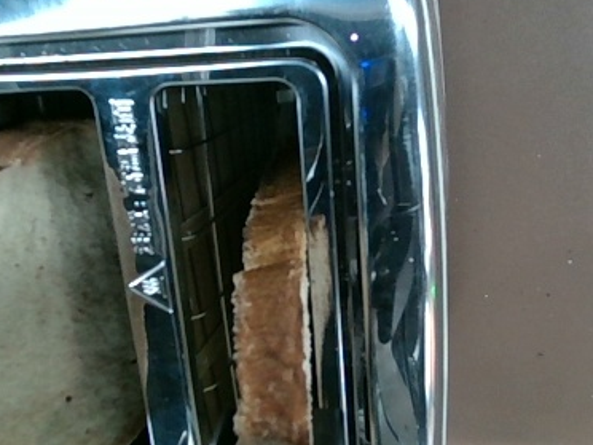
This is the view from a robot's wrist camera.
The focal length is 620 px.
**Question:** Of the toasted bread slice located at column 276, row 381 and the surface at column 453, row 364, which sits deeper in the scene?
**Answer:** surface at column 453, row 364

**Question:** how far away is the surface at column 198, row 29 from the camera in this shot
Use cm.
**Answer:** 13.8

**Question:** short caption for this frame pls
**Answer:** Bread in a chrome toaster

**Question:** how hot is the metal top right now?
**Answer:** A photo can't show its temperature, so I can't tell.

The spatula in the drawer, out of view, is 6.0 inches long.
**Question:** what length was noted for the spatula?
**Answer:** The spatula is noted as 6.0 inches long.

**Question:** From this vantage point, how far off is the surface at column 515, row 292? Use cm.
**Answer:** 33.2

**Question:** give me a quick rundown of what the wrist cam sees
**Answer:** A close view down onto a shiny chrome toaster with two slots showing. The right slot holds a browned slice of bread seen edge-on, and a pale, flat piece that looks like bread sits in the left one. A plain brown surface fills the right side of the frame.

